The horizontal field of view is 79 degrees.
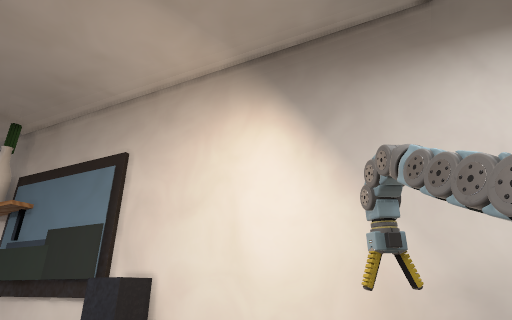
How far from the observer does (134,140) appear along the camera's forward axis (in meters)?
2.060

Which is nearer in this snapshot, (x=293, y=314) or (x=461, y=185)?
(x=461, y=185)

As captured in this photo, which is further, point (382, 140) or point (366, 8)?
point (366, 8)

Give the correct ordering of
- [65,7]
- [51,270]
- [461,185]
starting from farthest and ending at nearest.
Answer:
[51,270]
[65,7]
[461,185]

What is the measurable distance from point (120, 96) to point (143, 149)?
49.9 cm

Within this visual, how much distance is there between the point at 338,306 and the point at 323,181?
509 millimetres

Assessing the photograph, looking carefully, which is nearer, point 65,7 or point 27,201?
point 65,7

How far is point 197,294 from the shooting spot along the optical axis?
1474 millimetres

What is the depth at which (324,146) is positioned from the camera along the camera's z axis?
1450mm

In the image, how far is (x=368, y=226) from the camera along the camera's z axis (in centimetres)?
124.7

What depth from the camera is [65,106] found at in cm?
232.0

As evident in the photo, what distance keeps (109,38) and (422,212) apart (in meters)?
1.747

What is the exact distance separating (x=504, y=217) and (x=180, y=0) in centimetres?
150.8

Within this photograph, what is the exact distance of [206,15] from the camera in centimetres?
154.6

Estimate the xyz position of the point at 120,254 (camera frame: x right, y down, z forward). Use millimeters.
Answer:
(-775, 540, 1770)

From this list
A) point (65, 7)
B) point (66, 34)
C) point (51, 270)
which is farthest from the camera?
point (51, 270)

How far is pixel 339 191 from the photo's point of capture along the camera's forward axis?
4.419 feet

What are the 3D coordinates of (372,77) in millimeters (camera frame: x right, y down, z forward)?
(551, -390, 1464)

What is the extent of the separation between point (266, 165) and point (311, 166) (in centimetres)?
23.3

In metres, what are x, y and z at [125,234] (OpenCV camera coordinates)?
(-0.761, 0.435, 1.806)

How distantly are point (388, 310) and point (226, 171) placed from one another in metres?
0.956

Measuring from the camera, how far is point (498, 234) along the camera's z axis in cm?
105.9

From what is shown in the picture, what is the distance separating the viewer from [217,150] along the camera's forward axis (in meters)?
1.722
